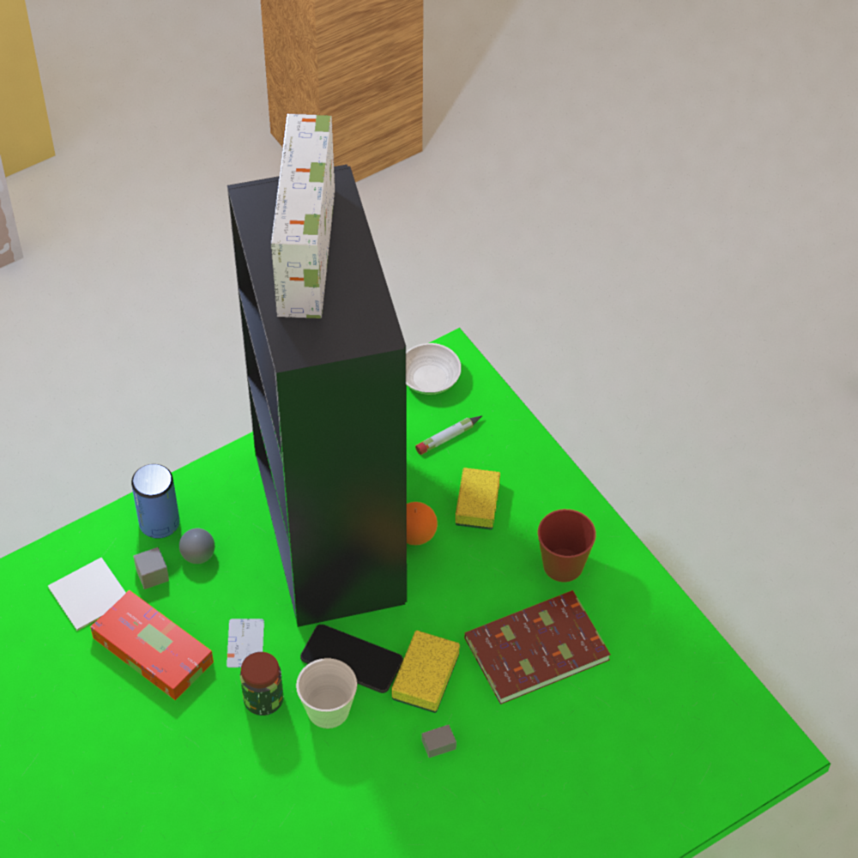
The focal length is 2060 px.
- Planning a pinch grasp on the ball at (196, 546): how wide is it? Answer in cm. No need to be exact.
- 6 centimetres
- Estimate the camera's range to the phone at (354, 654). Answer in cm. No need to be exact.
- 318 centimetres
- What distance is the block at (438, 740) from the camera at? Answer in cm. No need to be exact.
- 307 centimetres
